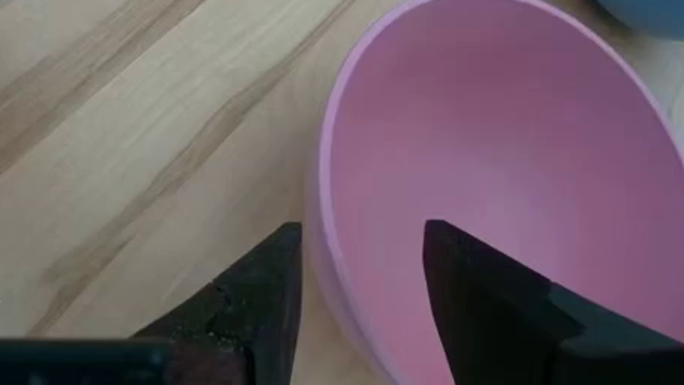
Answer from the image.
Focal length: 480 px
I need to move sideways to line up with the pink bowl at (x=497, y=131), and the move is seventy millimetres to the right.
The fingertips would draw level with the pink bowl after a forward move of one hundred seven millimetres.
